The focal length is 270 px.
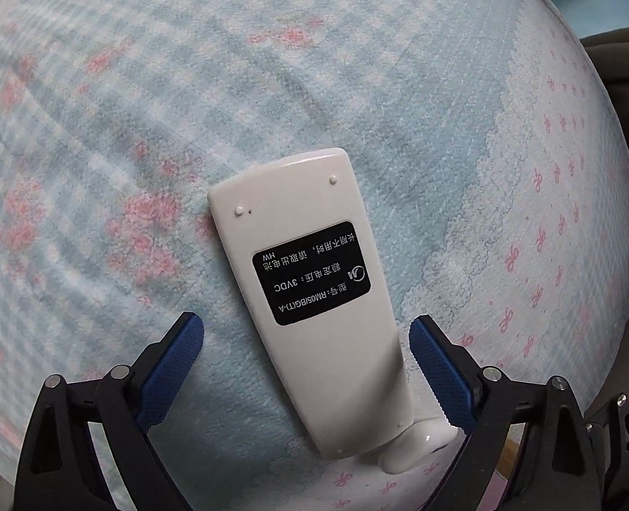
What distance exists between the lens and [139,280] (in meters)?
0.088

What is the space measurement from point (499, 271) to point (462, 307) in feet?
0.105

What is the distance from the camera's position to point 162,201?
8.6 cm

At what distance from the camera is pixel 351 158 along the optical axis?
0.324ft

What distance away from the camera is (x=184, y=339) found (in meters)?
0.081

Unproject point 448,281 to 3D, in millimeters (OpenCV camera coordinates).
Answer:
(61, 12, 114)

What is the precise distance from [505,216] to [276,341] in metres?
0.129

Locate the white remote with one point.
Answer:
[308, 299]

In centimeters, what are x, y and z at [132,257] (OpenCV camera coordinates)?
(-6.8, 0.2, 8.6)

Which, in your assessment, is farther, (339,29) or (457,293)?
(457,293)

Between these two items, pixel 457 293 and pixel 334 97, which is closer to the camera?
pixel 334 97

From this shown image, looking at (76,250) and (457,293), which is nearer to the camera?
(76,250)

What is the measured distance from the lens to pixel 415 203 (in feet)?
0.349

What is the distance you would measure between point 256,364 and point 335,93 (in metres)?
0.113

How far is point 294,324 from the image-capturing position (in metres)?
0.091

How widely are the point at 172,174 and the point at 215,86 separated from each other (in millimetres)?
38

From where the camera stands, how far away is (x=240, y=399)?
10.3 cm

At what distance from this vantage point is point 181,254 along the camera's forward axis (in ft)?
0.296
